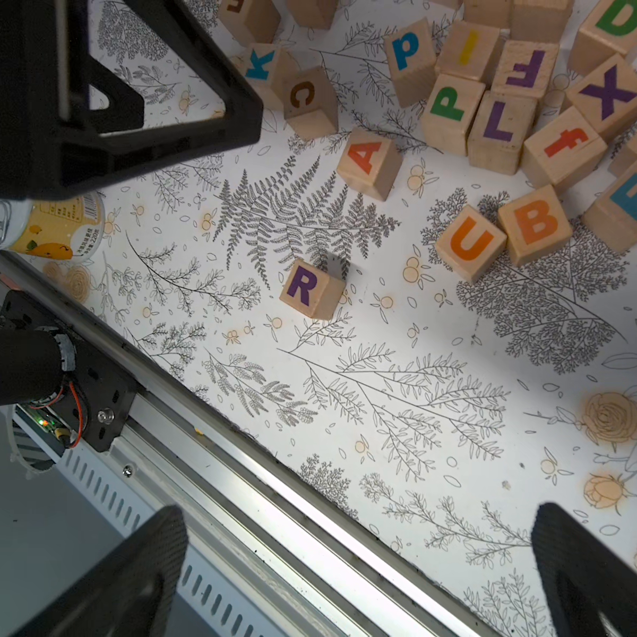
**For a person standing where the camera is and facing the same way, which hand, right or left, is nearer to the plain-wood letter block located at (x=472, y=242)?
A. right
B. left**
A.

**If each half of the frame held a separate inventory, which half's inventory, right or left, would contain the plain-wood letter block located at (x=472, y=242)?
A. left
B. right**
B.

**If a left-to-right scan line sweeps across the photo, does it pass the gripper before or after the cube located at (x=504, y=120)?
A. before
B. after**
A.

